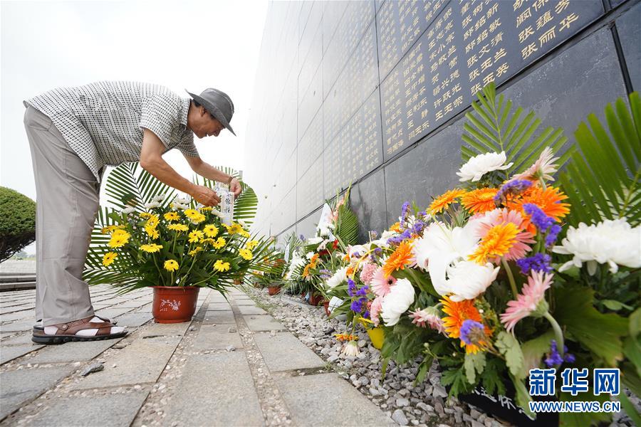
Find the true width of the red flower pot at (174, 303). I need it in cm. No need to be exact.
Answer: 17 cm
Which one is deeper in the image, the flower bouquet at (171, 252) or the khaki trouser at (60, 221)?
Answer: The flower bouquet
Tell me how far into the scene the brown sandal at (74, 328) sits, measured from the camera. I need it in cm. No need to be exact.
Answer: 100 cm
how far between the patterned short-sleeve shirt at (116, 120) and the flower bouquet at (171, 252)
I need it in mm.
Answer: 479 mm
